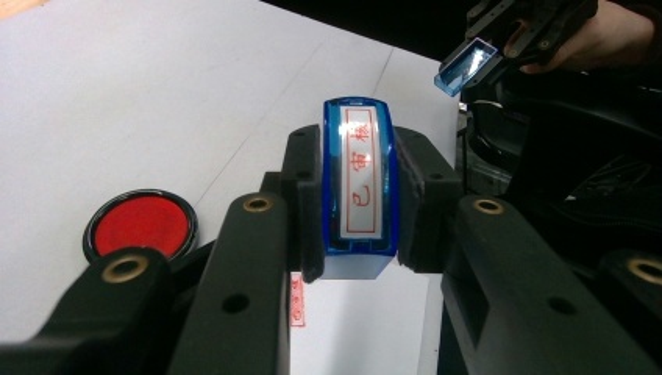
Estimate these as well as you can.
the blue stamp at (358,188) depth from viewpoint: 4 inches
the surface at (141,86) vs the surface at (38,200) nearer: The surface at (38,200)
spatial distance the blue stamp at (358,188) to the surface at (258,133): 10 inches
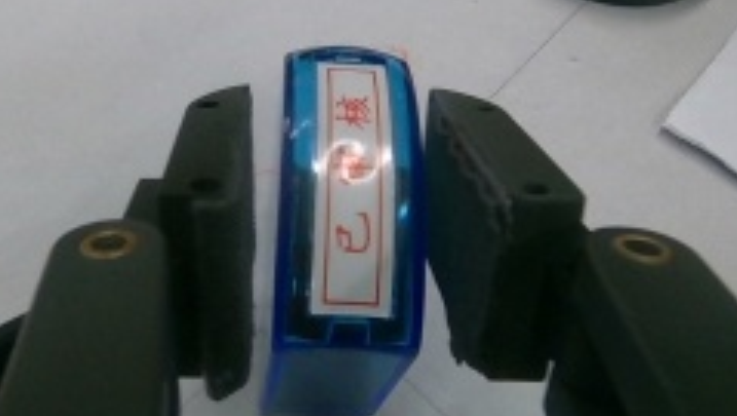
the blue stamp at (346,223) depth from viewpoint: 4 inches
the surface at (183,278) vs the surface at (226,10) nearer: The surface at (183,278)
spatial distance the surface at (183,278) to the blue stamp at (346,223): 1 inch
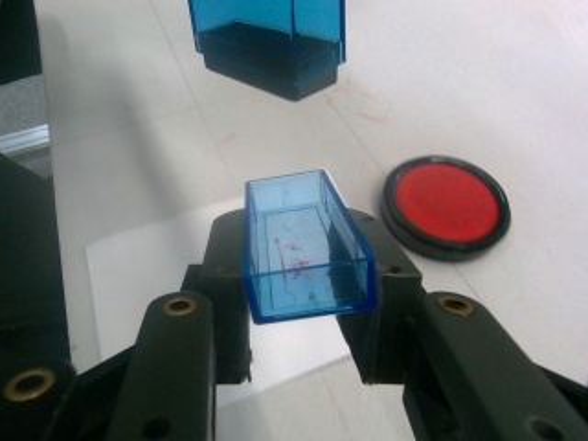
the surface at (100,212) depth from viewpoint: 9 inches
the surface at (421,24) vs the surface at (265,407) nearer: The surface at (265,407)
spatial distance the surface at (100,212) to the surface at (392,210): 7 inches
